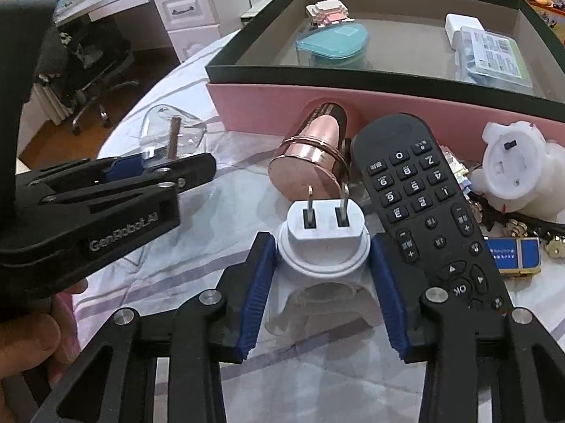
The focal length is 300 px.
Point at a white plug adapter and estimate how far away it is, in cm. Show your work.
Location: (324, 251)
Opposite edges: (323, 200), (323, 279)
Apparent size = 279 - 200 = 79 px
Actual size ≈ 3.0 cm
Depth = focal length · actual size / apparent size = 300 · 3.0 / 79 = 11.4 cm
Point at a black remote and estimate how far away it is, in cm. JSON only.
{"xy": [421, 205], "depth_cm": 13.2}
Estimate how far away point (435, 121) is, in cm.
16.9
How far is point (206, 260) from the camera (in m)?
0.157
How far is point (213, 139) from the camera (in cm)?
22.2
